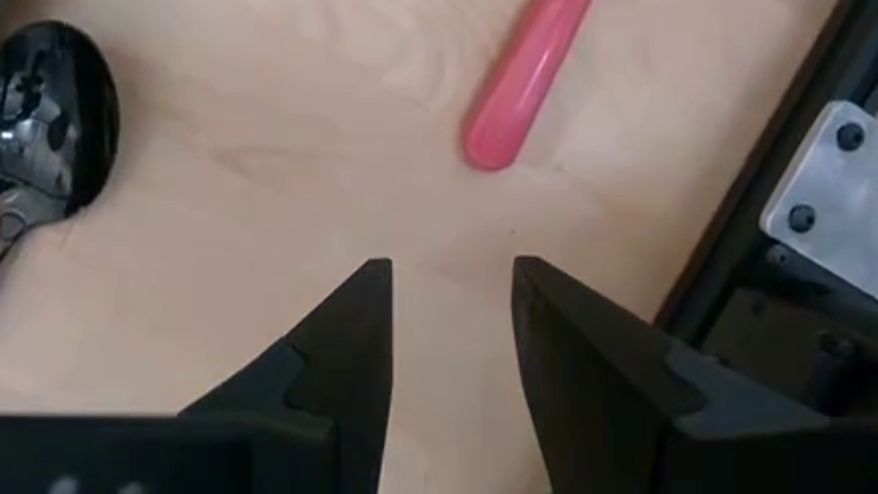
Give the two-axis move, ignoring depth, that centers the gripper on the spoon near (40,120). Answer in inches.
4.0 inches left, then 0.3 inches up.
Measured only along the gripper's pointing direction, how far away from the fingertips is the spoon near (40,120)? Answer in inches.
2.6 inches.
